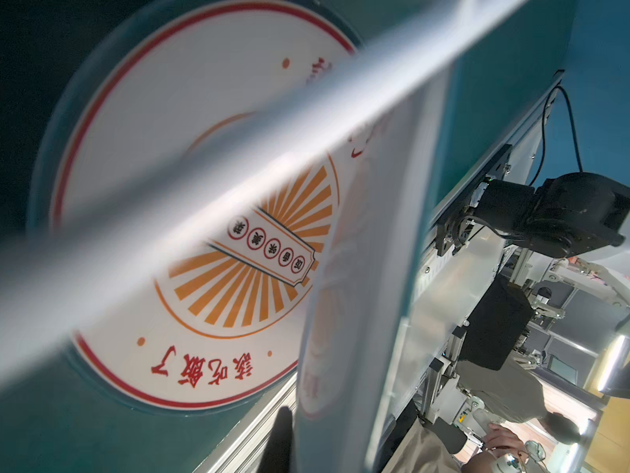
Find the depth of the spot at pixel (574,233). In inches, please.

12.5 in.

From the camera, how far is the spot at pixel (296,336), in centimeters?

22.4 cm.

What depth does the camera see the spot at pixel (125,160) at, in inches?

3.9 in.

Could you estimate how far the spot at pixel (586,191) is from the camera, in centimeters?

31.9 cm.

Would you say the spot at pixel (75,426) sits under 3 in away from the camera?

No.

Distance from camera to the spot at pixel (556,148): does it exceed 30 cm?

Yes.

